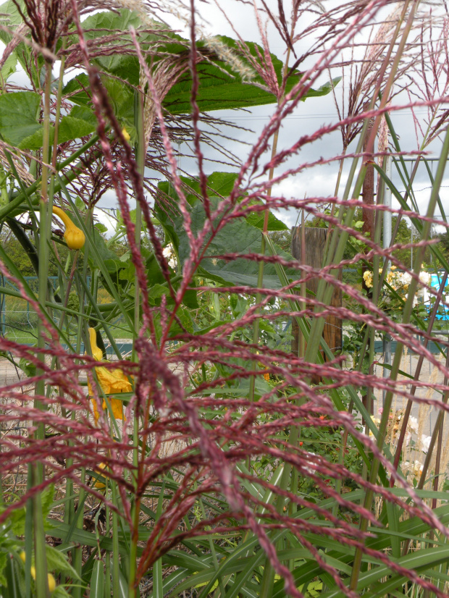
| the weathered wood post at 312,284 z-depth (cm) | 197 |
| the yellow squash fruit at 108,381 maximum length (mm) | 114 |
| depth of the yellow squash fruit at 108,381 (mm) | 768 |
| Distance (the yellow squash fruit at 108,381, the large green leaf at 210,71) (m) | 0.40 |
